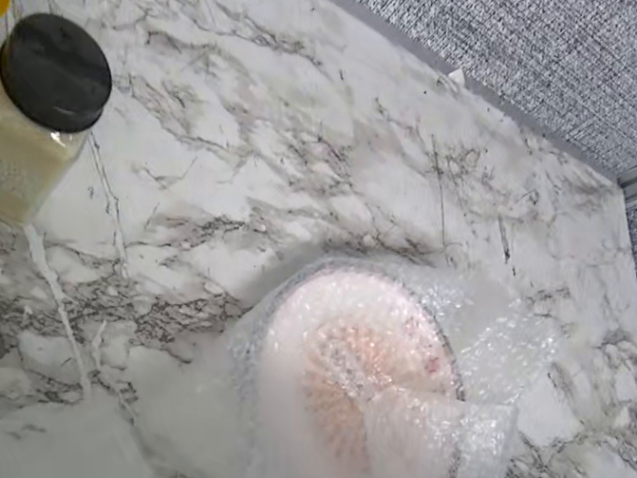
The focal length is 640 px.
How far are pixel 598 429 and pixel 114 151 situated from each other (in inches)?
21.62

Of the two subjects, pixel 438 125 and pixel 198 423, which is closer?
pixel 198 423

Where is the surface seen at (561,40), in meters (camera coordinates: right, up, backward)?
(0.250, 0.186, -0.717)

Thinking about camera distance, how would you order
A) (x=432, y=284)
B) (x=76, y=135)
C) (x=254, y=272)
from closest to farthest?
(x=76, y=135), (x=254, y=272), (x=432, y=284)

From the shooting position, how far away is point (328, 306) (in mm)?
442

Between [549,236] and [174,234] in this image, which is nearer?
[174,234]

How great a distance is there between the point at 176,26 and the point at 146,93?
61 mm

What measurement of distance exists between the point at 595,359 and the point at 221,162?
1.576 feet

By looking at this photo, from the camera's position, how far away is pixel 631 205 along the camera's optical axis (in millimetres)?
917

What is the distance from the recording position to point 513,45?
71.5 cm

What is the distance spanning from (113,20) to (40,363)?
0.214 m

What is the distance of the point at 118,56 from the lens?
412 mm

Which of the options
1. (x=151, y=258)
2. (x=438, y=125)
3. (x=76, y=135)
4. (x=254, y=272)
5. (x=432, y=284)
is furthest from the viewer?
(x=438, y=125)

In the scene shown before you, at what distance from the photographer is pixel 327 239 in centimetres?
48.8

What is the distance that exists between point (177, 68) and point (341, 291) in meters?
0.178

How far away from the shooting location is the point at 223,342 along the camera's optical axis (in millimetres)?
391

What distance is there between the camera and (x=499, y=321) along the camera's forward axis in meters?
0.480

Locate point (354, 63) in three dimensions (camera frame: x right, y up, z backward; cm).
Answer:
(2.9, 13.5, -57.6)

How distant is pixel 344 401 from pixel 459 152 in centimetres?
29.7

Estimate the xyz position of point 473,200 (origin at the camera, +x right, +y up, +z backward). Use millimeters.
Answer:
(147, 30, -634)

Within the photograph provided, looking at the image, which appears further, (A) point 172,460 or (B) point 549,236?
(B) point 549,236

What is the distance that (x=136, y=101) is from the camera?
1.345 feet

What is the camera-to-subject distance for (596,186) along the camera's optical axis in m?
0.829
